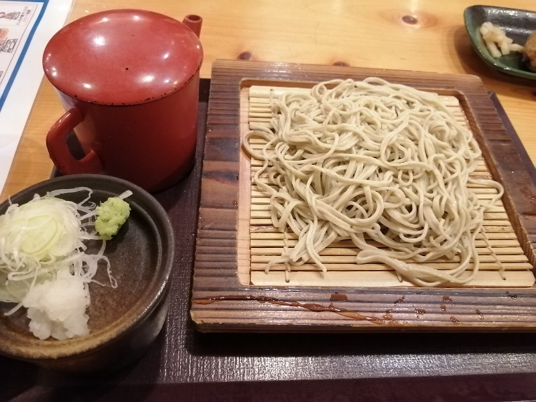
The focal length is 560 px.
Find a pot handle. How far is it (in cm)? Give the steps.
Pixel: (63, 149)
Opposite edges: (58, 119), (80, 172)
Apparent size = √((80 - 58)² + (172 - 119)²) = 57 px
Actual size ≈ 3.9 cm
Depth = focal length × actual size / apparent size = 560 × 3.9 / 57 = 38.3 cm
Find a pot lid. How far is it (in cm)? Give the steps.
Pixel: (122, 57)
Opposite edges: (43, 61), (202, 52)
Apparent size = √((202 - 43)² + (61 - 52)²) = 159 px
Actual size ≈ 10.8 cm
Depth = focal length × actual size / apparent size = 560 × 10.8 / 159 = 38.0 cm
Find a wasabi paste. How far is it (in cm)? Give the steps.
Pixel: (111, 216)
Opposite edges: (100, 236), (121, 197)
Apparent size = √((121 - 100)² + (236 - 197)²) = 44 px
Actual size ≈ 2.8 cm
Depth = focal length × actual size / apparent size = 560 × 2.8 / 44 = 35.6 cm
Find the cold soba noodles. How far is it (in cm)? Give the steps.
Pixel: (373, 178)
Opposite edges: (252, 124), (482, 228)
Apparent size = √((482 - 252)² + (228 - 124)²) = 252 px
Actual size ≈ 20.7 cm
Depth = focal length × actual size / apparent size = 560 × 20.7 / 252 = 46.0 cm
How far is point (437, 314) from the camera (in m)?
0.38
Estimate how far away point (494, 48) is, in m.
0.62
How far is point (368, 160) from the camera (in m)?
0.46
